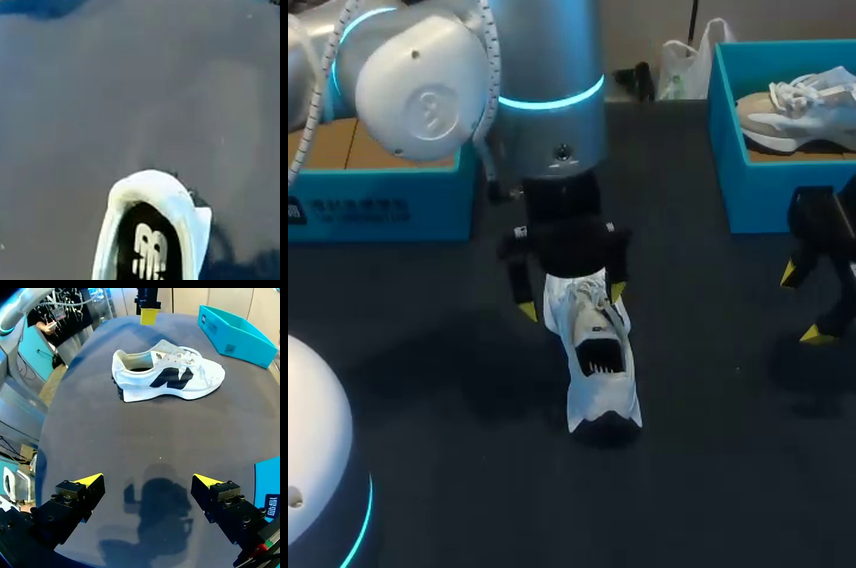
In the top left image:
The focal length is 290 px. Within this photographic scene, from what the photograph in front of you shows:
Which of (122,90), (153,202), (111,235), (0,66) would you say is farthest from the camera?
(0,66)

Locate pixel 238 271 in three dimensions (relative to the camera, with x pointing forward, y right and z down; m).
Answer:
(0.249, 0.095, 0.127)

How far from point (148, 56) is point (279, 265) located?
0.28m

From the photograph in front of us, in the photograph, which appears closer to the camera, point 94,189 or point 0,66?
point 94,189

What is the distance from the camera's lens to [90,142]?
32.6cm

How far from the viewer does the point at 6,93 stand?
382 millimetres

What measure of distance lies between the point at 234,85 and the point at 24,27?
0.34 m

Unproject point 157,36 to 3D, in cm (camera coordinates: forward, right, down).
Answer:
(36.4, 1.9, -13.7)

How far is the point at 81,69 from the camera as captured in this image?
14.44 inches

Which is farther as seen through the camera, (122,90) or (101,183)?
(122,90)

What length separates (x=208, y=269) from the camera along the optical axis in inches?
10.02

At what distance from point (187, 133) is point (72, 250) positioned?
0.578 feet

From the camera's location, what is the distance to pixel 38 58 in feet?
1.28

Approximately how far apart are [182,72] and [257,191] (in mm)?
162

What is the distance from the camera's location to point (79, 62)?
14.63 inches

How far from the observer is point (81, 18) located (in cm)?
40.3

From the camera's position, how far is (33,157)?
0.34m

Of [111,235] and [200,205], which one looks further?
[200,205]

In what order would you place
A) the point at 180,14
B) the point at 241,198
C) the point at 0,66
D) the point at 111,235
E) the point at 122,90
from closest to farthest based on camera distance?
the point at 111,235
the point at 241,198
the point at 122,90
the point at 180,14
the point at 0,66

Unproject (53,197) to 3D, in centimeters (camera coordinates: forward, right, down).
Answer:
(31.2, -9.8, 6.1)

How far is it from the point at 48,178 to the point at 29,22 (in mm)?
273

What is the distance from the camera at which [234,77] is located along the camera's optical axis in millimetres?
323

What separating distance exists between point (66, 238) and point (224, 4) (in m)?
0.36
